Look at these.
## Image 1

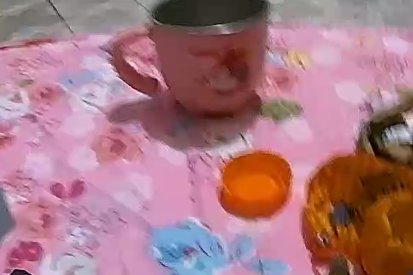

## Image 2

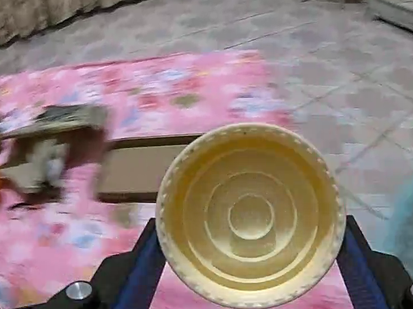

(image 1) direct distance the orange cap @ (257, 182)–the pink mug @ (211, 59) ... 0.077 meters.
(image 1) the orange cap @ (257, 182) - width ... 0.041 meters.
